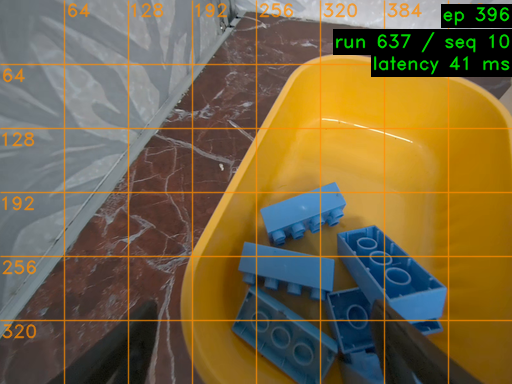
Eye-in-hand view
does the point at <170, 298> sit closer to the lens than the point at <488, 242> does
No
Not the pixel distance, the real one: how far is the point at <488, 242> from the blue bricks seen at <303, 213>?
About 11.2cm
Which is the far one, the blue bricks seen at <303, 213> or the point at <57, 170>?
The point at <57, 170>
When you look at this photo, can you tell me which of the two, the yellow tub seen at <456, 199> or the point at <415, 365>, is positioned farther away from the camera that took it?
The yellow tub seen at <456, 199>
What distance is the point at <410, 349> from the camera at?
About 6.7cm
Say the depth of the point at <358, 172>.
About 20.6cm
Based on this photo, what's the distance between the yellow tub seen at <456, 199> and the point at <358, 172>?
About 7.6cm
